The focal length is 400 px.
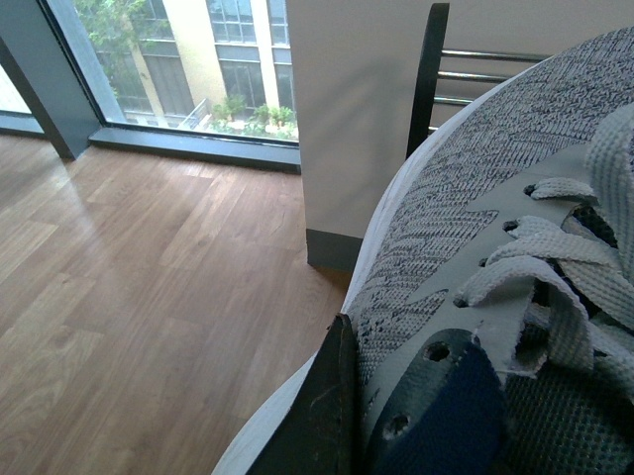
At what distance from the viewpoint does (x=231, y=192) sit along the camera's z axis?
3.686 feet

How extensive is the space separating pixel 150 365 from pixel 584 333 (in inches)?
31.73

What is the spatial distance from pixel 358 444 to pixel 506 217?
0.06 m

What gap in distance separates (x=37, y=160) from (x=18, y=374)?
2.802 ft

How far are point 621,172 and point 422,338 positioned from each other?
47 millimetres

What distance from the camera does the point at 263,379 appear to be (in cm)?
71.8

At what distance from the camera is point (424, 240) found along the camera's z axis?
0.10 m

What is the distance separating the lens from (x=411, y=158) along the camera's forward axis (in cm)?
15.3

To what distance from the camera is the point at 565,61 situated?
12.8 cm

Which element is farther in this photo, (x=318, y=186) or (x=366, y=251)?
(x=318, y=186)

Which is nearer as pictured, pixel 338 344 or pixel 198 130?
pixel 338 344

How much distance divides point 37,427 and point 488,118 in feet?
2.81

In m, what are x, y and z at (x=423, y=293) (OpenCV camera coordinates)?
(0.023, 0.011, 0.085)

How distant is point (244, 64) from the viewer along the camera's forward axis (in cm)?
112.4

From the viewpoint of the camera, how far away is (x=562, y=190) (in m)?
0.09

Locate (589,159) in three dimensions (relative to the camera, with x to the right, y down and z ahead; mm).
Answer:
(53, -16, 76)

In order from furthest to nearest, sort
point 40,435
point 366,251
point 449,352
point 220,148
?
point 220,148 → point 40,435 → point 366,251 → point 449,352

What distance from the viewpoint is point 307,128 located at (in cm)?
63.5

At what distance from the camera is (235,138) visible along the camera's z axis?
127.8 cm

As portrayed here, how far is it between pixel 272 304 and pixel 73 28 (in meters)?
1.07

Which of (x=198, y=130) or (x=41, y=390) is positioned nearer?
(x=41, y=390)

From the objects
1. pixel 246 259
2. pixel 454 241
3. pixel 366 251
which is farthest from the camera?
pixel 246 259

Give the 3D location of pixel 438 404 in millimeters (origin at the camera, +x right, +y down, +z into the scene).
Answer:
(19, 25, 61)
